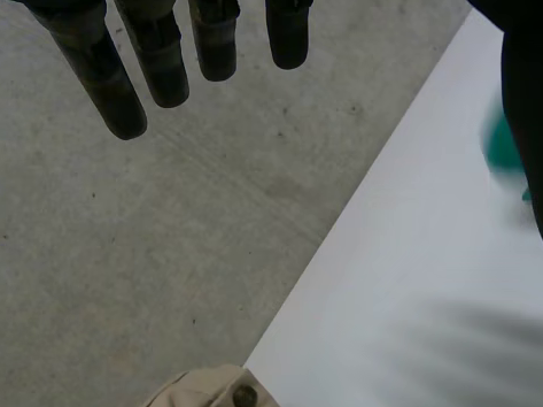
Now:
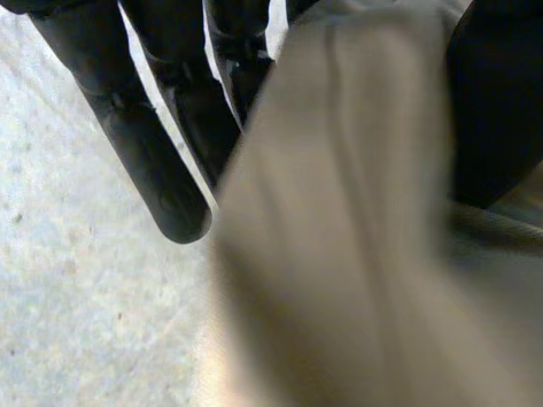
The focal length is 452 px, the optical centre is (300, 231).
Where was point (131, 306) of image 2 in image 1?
[102, 185]
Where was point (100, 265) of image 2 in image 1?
[66, 151]
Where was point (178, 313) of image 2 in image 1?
[146, 187]
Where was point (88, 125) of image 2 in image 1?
[25, 20]
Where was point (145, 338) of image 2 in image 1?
[120, 212]
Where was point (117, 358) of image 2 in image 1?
[99, 231]
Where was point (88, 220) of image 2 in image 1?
[46, 111]
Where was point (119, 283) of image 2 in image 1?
[87, 166]
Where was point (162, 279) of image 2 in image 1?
[126, 159]
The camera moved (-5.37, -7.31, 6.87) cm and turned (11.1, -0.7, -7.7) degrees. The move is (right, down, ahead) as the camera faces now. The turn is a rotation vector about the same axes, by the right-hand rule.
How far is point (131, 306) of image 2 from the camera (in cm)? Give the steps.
Match in image 1: (102, 185)
Lens distortion: small
With the camera's turn undone = (102, 185) rotated by (-11.1, 0.7, 7.7) degrees = (112, 247)
Shift in y = 247 - 306 = -59 px
Pixels from centre = 247 - 231 = 16 px
Depth = (focal length × move down - pixels from centre × move ahead) / shift = (452 × (-7.31) - 16 × 6.87) / (-59) = (-3304.12 - 109.92) / (-59) = -3414.04 / (-59) = 57.9 cm
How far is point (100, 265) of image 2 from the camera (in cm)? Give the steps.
Match in image 1: (66, 151)
Lens distortion: small
With the camera's turn undone = (66, 151) rotated by (-11.1, 0.7, 7.7) degrees = (85, 210)
Shift in y = 210 - 265 = -55 px
Pixels from centre = 210 - 231 = -21 px
Depth = (focal length × move down - pixels from centre × move ahead) / shift = (452 × (-7.31) - (-21) × 6.87) / (-55) = (-3304.12 - (-144.27)) / (-55) = -3159.85 / (-55) = 57.5 cm
